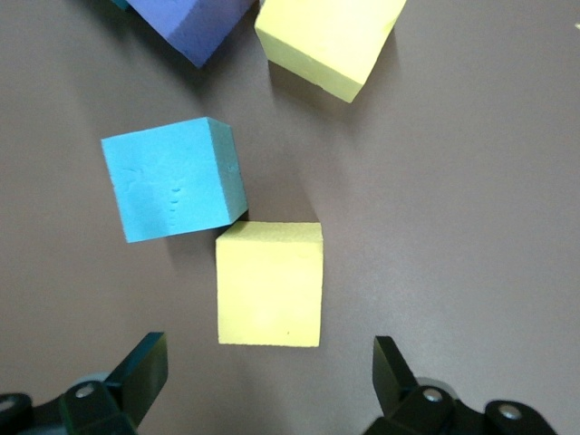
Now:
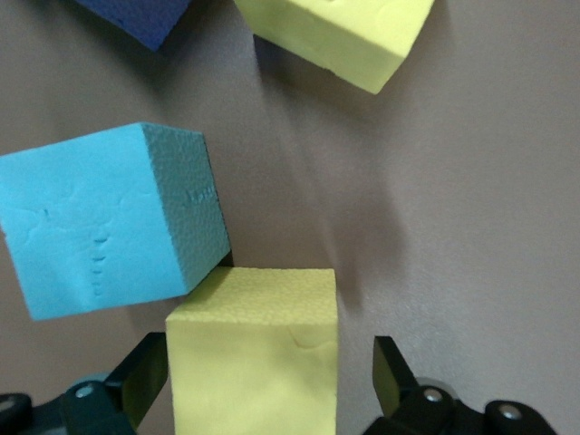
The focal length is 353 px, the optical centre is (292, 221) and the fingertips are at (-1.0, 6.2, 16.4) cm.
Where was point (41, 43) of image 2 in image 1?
[117, 60]
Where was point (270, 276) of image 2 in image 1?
[276, 225]
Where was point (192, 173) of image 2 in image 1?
[228, 152]
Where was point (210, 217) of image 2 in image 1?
[237, 183]
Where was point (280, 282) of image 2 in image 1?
[284, 227]
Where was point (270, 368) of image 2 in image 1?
[282, 271]
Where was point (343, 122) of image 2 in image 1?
[327, 121]
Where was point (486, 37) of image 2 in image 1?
[422, 69]
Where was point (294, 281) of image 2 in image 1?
[293, 227]
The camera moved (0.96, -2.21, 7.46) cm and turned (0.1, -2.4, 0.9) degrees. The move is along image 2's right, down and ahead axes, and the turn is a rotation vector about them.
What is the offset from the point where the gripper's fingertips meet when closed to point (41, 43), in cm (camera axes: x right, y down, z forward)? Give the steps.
Same point in image 1: (117, 60)
Lens distortion: small
With the camera's turn undone = (117, 60) rotated by (-0.1, 2.4, -0.9) degrees = (133, 66)
Shift in x = 133 - 41 = 92 px
Pixels from centre = 133 - 292 = -159 px
Depth = (focal length * move right - pixels from centre * move ahead) / shift = (353 * 0.96 - (-159) * 7.46) / 92 = (338.88 - (-1186.14)) / 92 = 1525.02 / 92 = 16.6 cm
Right of the camera: about -12.0 cm
Down from the camera: about -8.5 cm
Offset = (right, down, depth) - fingertips = (-12.0, -8.5, 16.6) - (-1.0, 6.2, 16.4) = (-11.0, -14.7, 0.2) cm
Between the fingers? no
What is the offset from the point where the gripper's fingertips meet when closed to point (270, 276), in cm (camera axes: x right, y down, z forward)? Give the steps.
Same point in image 1: (276, 225)
Lens distortion: small
With the camera's turn undone = (276, 225) rotated by (-0.1, 2.4, -0.9) degrees = (291, 226)
Shift in y = 226 - 276 = -50 px
Pixels from centre = 226 - 221 = 5 px
Depth = (focal length * move down - pixels from centre * move ahead) / shift = (353 * (-2.21) - 5 * 7.46) / (-50) = (-780.13 - 37.3) / (-50) = -817.43 / (-50) = 16.3 cm
Right of the camera = (x - centre x) * depth / focal length = (270 - 292) * 16.3 / 353 = -1.0 cm
Down from the camera = (y - centre y) * depth / focal length = (276 - 221) * 16.3 / 353 = 2.5 cm
Offset = (right, down, depth) - fingertips = (-1.0, 2.5, 16.3) - (-1.0, 6.2, 16.4) = (0.0, -3.7, -0.1) cm
Between the fingers? no
